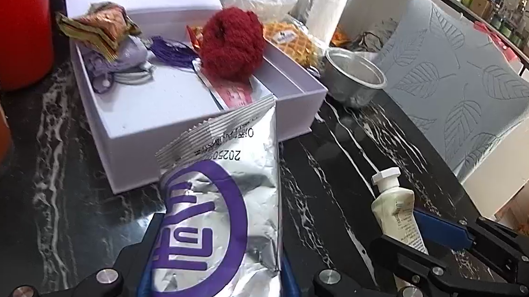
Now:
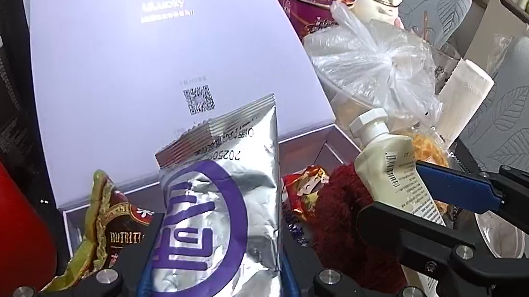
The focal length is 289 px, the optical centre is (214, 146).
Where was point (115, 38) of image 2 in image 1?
out of view
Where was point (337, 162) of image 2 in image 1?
hidden
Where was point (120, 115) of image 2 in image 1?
out of view
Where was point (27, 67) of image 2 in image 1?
out of view
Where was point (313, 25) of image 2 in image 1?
out of view
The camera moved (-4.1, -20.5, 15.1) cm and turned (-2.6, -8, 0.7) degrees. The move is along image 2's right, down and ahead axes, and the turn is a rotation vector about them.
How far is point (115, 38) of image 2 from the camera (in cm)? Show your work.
Match in image 1: out of view, so can't triangulate
Estimated depth: about 19.3 cm
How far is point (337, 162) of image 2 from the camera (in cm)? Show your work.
Match in image 1: hidden, so can't triangulate
Estimated depth: about 23.6 cm
